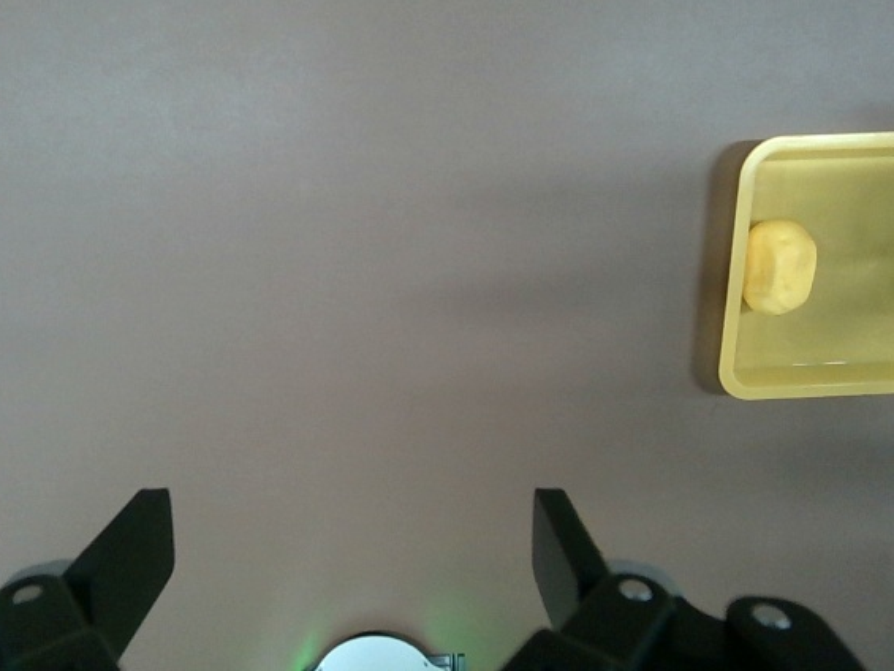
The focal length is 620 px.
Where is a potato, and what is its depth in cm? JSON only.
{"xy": [780, 266], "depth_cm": 57.2}
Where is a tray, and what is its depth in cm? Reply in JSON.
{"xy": [850, 291], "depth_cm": 61.8}
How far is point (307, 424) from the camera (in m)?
0.649
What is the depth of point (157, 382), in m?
0.636
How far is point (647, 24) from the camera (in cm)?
55.5
